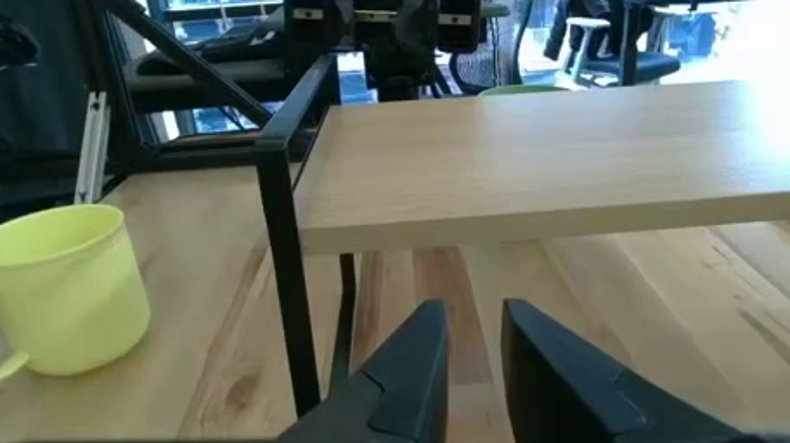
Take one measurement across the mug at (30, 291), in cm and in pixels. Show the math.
True size ≈ 10.7 cm
Edges: (9, 222), (56, 376)
Size in pixels = √((56 − 9)² + (376 − 222)²) = 161 px
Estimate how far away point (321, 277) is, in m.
0.463
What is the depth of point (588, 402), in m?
0.066
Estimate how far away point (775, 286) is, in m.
0.416
